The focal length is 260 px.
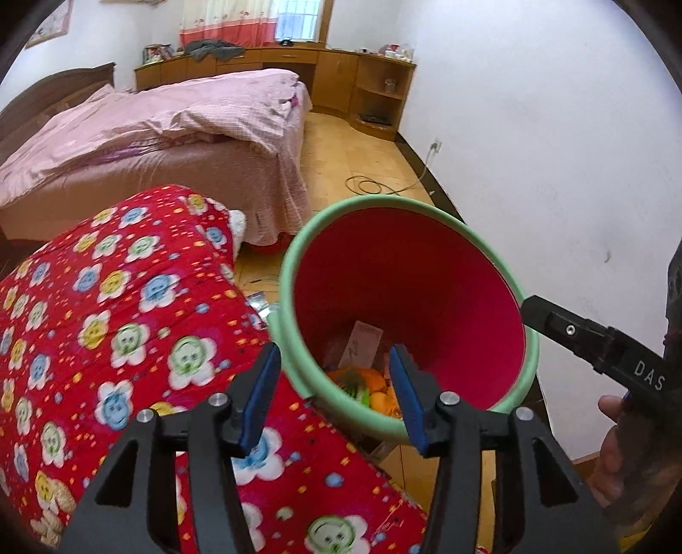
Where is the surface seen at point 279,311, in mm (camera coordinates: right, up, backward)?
(-43, -22, -189)

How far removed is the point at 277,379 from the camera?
0.104m

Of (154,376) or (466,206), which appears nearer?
(154,376)

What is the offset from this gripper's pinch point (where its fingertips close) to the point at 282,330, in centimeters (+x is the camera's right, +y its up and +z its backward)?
(-3.9, 0.0, -5.2)

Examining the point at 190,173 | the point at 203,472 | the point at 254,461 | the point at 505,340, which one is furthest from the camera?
the point at 190,173

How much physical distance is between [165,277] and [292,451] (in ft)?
0.561

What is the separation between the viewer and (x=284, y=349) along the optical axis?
0.182m

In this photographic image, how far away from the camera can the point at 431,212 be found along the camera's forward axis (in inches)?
10.98

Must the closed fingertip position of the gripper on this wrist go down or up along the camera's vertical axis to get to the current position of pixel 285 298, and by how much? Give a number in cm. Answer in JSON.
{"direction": "up", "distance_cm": 2.2}

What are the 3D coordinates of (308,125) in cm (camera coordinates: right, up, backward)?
(-27.7, 148.6, -215.9)

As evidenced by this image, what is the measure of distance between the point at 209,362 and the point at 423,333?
32.0 centimetres

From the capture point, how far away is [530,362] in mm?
168

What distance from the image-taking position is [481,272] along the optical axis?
0.274m

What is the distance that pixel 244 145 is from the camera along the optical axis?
24.90 inches

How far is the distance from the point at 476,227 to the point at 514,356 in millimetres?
1076

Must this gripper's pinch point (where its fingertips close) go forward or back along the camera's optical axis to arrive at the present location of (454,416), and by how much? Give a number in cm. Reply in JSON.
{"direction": "back", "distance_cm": 6.4}

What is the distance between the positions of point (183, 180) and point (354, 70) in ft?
7.886

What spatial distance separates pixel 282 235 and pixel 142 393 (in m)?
0.784

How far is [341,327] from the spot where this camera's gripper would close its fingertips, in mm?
290

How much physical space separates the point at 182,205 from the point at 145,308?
6.14 inches

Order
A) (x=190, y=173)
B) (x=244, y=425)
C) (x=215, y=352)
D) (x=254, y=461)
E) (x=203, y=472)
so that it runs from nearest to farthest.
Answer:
(x=203, y=472) < (x=244, y=425) < (x=254, y=461) < (x=215, y=352) < (x=190, y=173)

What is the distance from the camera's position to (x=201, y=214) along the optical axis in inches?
13.40

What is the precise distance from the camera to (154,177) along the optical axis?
0.622m

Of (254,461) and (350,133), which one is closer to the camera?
(254,461)

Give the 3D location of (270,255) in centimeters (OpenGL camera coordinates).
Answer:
(-25.3, 9.9, -96.3)

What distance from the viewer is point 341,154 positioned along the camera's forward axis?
1.759 metres

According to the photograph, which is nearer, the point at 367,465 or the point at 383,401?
the point at 367,465
